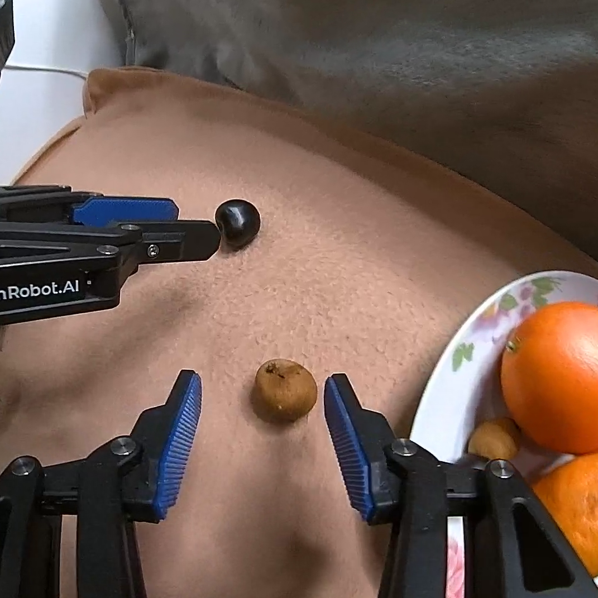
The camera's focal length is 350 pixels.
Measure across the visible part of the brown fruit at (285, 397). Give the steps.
Real size ≈ 2.9 cm
Opposite edges: (285, 359), (285, 421)
Apparent size = 421 - 359 = 62 px
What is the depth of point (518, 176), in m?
0.132
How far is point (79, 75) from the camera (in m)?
0.282
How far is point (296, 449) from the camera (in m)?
0.154
